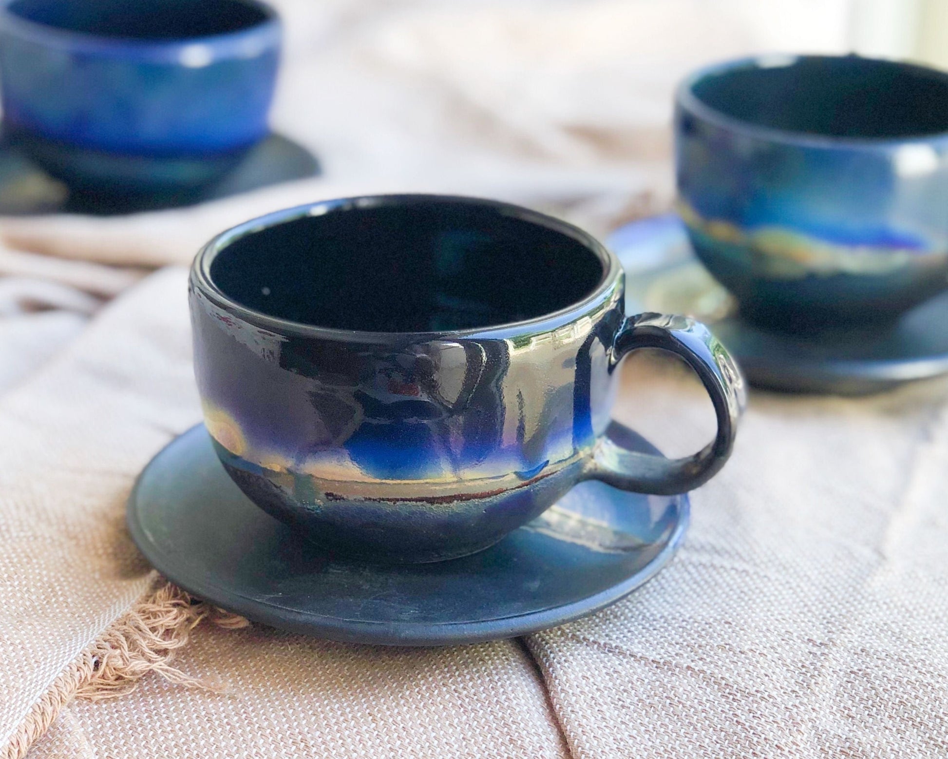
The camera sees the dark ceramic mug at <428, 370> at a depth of 390 mm.
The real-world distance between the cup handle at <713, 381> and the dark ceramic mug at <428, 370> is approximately 73 mm.
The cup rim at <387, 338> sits 388 mm from the camera.
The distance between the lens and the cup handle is 420 mm.
